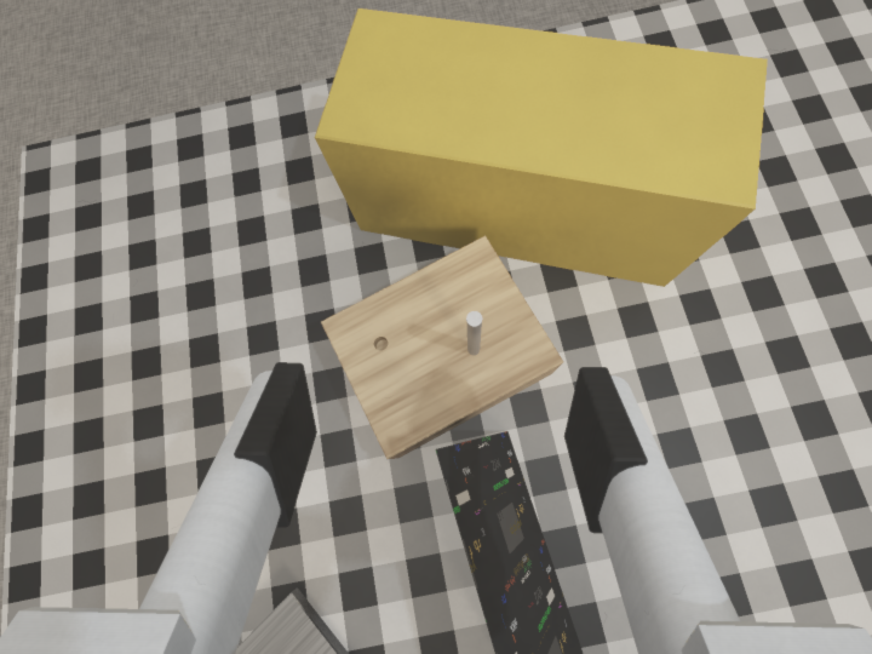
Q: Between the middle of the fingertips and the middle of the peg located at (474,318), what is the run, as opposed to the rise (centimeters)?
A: 3.2
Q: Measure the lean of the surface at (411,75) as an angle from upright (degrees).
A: 90
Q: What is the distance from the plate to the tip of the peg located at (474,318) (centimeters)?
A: 4.9
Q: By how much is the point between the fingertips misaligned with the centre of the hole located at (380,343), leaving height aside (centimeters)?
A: 4.6
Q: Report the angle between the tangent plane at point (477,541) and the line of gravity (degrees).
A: 22
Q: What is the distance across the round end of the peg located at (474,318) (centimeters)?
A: 0.5
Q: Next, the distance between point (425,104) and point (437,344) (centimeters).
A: 9.6
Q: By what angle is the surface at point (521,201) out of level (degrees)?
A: 90
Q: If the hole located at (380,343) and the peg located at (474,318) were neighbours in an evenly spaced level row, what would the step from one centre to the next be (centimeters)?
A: 4.1
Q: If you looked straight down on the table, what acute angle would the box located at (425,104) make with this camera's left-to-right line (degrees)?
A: 13
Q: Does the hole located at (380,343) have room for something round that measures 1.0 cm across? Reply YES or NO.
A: NO
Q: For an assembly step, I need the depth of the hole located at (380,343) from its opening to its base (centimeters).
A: 0.6
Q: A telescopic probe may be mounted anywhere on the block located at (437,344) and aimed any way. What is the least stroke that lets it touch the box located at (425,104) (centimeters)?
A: 0.5
